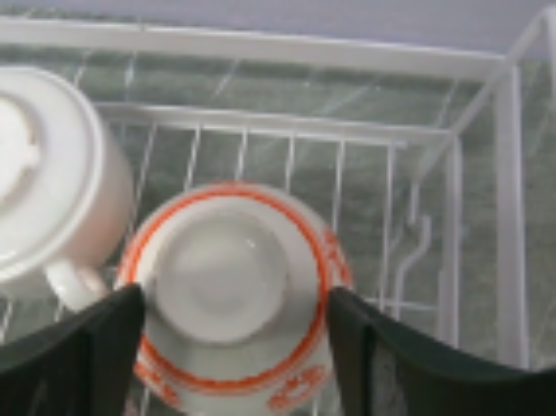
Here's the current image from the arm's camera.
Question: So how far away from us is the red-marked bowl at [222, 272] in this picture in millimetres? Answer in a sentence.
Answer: I'd say 142 mm.

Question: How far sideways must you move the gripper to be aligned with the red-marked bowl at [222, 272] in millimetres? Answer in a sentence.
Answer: That's 7 mm to the left.

